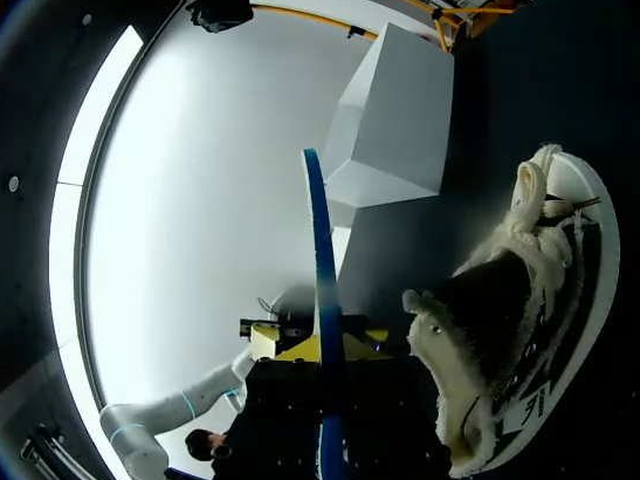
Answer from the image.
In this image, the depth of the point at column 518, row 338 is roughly 7.7 cm.
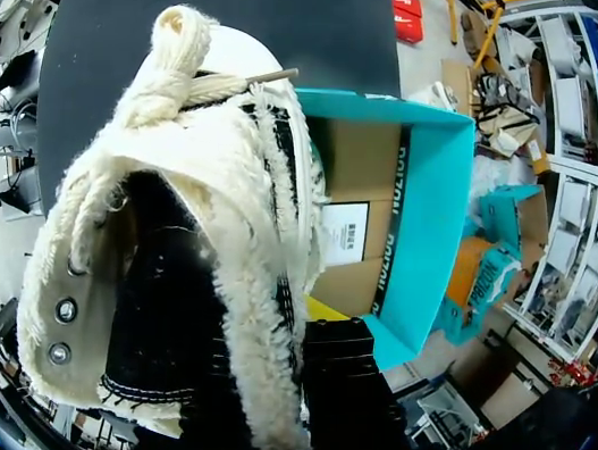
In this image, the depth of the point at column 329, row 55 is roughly 30.3 cm.
